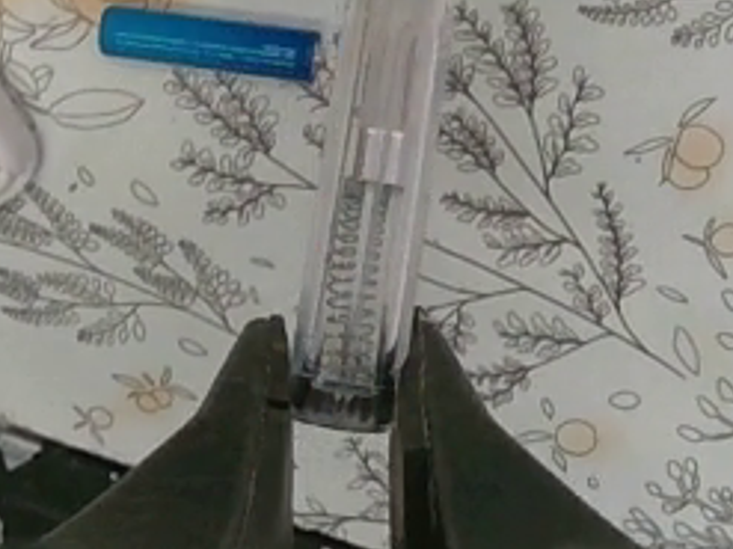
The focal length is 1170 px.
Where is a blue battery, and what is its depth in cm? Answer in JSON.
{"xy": [265, 51], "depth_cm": 22.6}
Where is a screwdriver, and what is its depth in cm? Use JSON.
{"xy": [384, 105], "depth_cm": 12.8}
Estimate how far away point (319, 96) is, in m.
0.236
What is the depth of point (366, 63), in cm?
12.9
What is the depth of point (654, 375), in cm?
24.5
